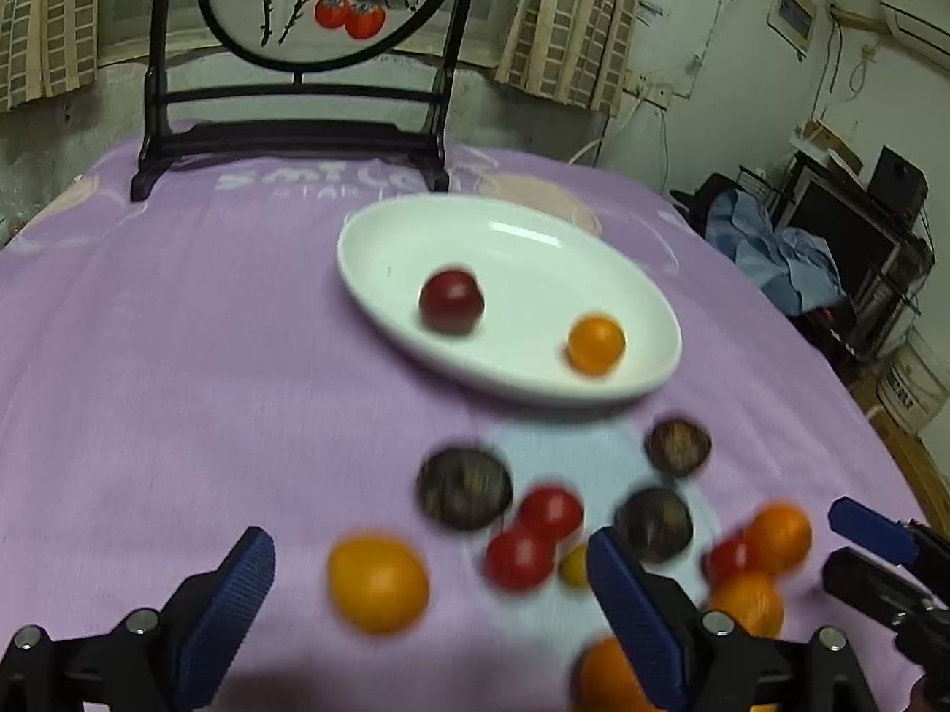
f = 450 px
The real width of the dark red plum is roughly 1.5 inches.
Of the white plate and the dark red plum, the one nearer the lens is the dark red plum.
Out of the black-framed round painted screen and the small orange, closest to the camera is the small orange.
